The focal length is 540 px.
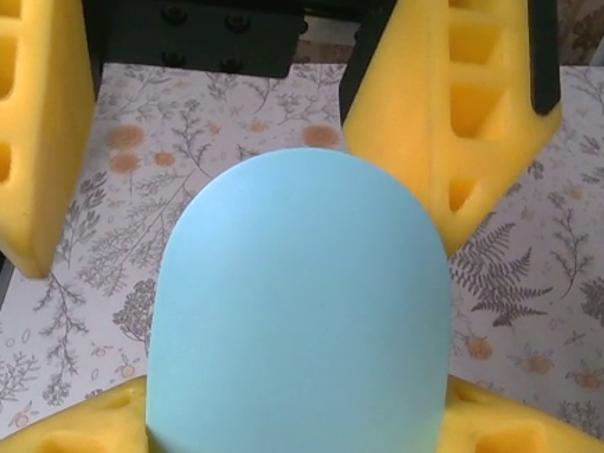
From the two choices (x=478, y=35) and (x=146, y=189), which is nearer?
(x=478, y=35)

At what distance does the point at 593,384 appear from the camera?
40.4cm

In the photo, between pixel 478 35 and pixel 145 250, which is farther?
pixel 145 250

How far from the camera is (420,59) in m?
0.096

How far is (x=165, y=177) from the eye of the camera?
514 mm

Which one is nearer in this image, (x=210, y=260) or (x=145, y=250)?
(x=210, y=260)

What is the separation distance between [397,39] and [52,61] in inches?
2.53

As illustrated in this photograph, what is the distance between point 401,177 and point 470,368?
0.341 metres

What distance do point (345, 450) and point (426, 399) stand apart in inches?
0.50

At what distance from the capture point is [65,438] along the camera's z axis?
70 millimetres

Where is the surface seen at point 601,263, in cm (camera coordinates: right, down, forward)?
(26.2, 3.2, 48.4)

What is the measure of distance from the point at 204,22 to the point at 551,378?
0.377 metres

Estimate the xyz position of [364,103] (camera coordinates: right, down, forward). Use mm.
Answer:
(14, -28, 125)

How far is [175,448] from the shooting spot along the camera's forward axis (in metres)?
0.071

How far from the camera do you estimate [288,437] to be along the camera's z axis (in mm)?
70

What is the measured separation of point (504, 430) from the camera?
0.073 meters

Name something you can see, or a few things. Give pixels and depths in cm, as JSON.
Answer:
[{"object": "blue charging case", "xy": [297, 311], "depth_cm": 7.0}]

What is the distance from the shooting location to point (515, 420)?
0.074 metres
